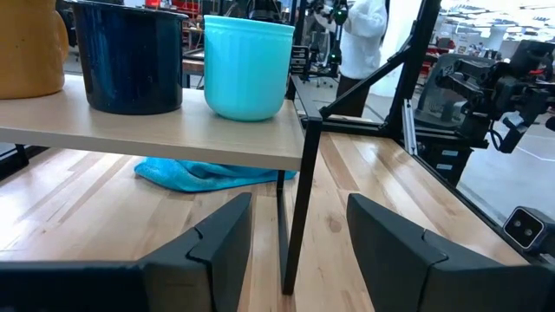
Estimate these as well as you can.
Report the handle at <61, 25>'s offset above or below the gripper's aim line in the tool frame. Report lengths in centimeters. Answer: Move 8.9 centimeters up.
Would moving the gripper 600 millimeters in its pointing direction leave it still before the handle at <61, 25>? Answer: No
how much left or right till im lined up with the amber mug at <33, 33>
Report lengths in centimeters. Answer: Roughly 24.2 centimeters left.
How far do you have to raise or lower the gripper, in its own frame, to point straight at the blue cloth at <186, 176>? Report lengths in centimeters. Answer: Move 12.1 centimeters down.
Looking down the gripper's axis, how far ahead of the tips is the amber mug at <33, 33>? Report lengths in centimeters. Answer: About 18.9 centimeters, forward only.
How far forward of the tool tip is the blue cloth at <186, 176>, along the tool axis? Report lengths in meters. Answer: About 0.307 meters along the axis.
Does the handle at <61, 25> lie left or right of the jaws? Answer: I'd say left.
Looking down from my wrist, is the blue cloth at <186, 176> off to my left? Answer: Yes
